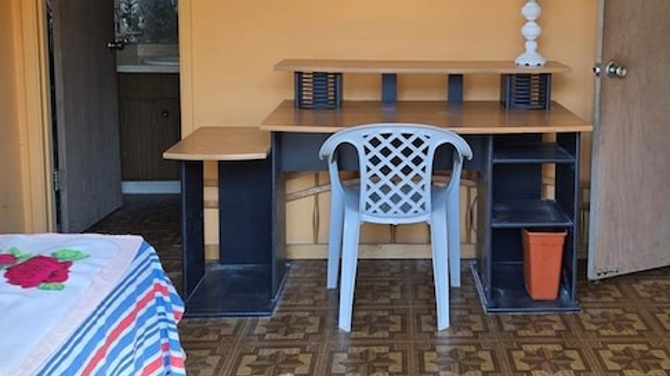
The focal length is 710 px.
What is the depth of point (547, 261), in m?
3.004
